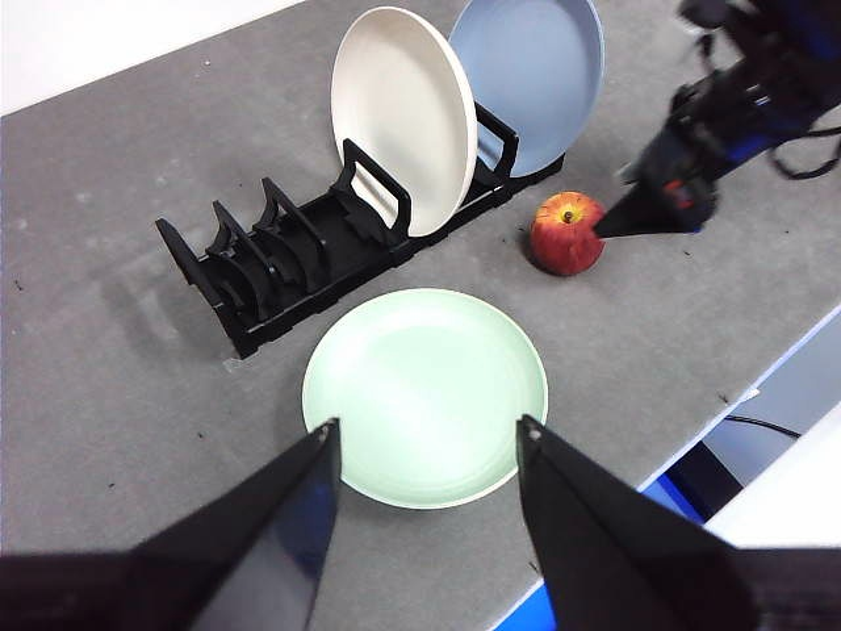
**Question:** Give me the depth of the green plate near column 423, row 393. (in centimetres)
**Answer:** 51.0 centimetres

**Question:** What width must the gripper clear to close on the apple near column 565, row 232, in centimetres?
**Answer:** 6.2 centimetres

